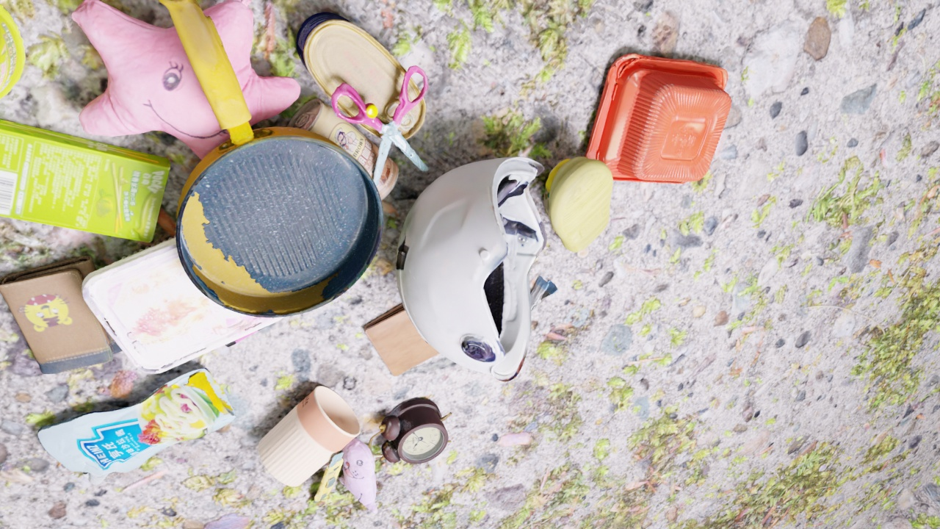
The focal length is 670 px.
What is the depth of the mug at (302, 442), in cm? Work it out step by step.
Edges: (268, 474), (346, 401)
Physical span across the line of sight ≈ 13.9 cm
Span in the image = √((346 − 268)² + (474 − 401)²) = 107 px
Depth = focal length × physical span / span in the image = 670 × 13.9 / 107 = 87.0 cm
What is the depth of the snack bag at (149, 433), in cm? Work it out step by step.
Edges: (56, 460), (227, 393)
Physical span across the line of sight ≈ 21.6 cm
Span in the image = √((227 − 56)² + (460 − 393)²) = 184 px
Depth = focal length × physical span / span in the image = 670 × 21.6 / 184 = 78.7 cm
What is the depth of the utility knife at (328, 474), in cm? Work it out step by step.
Edges: (340, 452), (319, 501)
Physical span across the line of sight ≈ 7.3 cm
Span in the image = √((340 − 319)² + (501 − 452)²) = 53 px
Depth = focal length × physical span / span in the image = 670 × 7.3 / 53 = 92.3 cm
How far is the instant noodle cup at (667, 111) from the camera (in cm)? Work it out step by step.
Edges: (594, 119), (727, 119)
Physical span across the line of sight ≈ 16.8 cm
Span in the image = 727 − 594 = 133 px
Depth = focal length × physical span / span in the image = 670 × 16.8 / 133 = 84.6 cm
